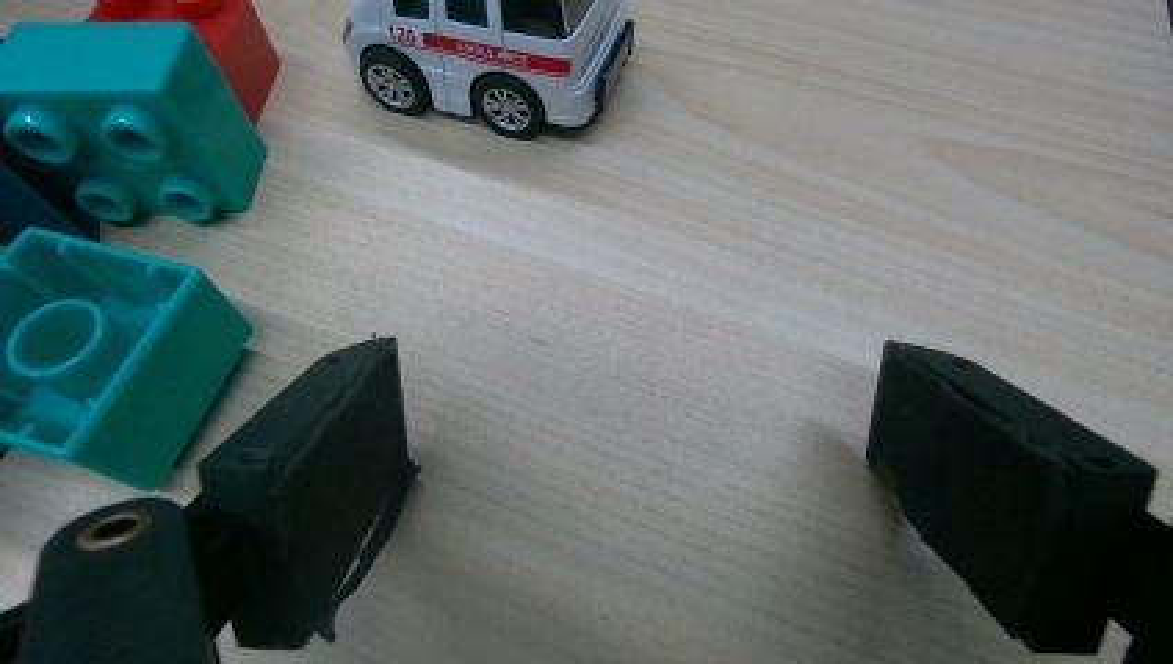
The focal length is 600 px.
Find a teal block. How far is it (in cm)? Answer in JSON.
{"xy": [123, 333], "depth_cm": 9.2}
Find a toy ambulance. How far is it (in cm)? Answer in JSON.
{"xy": [507, 62], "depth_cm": 12.5}
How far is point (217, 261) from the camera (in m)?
0.123
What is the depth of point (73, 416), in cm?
9.1
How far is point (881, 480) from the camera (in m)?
0.101
